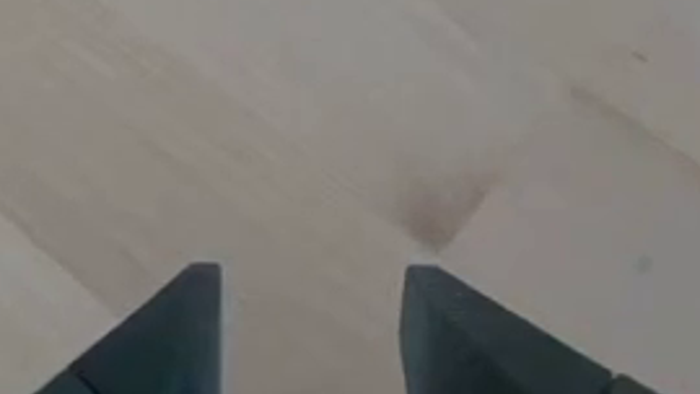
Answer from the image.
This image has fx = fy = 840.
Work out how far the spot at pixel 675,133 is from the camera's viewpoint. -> 16.1cm
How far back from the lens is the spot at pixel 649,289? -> 14.9cm
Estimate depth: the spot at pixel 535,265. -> 15.0cm
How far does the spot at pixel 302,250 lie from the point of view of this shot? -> 14.8cm
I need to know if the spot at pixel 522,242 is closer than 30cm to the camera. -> yep
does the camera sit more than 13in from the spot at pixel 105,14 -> nope
